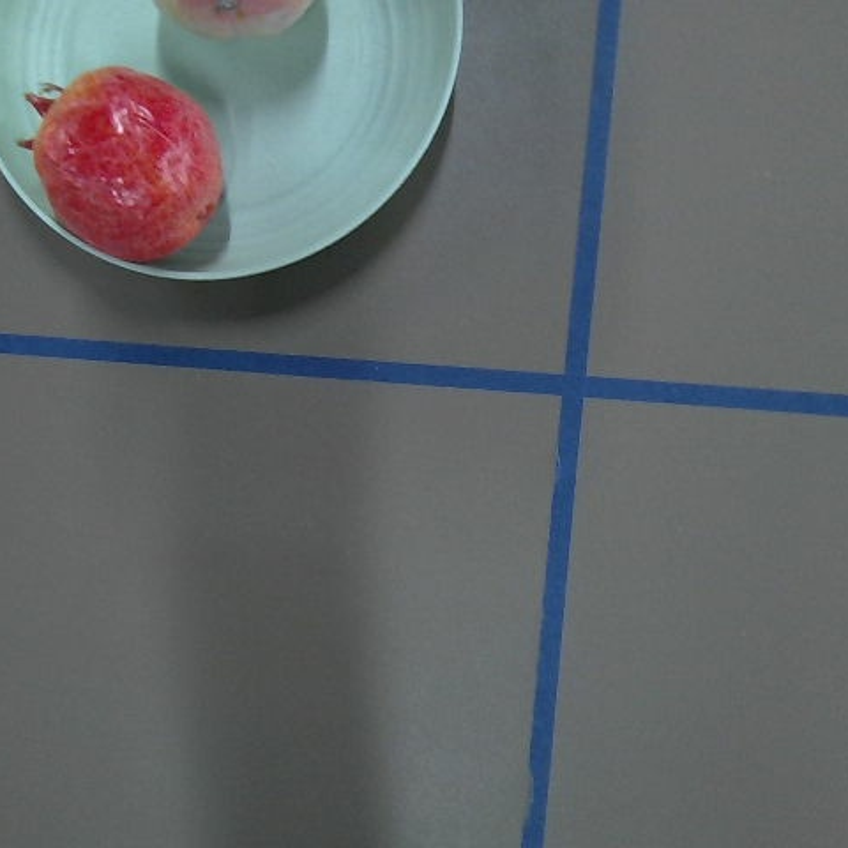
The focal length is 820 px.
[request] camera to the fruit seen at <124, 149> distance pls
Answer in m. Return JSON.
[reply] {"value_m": 0.333}
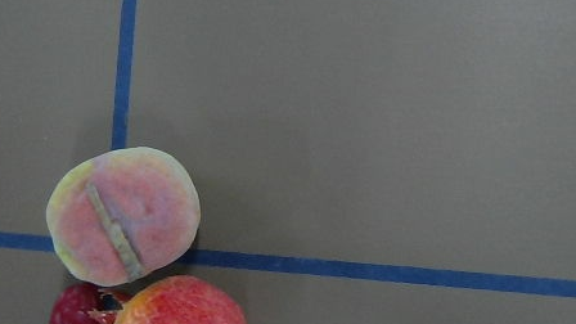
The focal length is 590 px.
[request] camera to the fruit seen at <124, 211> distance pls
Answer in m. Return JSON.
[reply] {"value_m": 0.315}
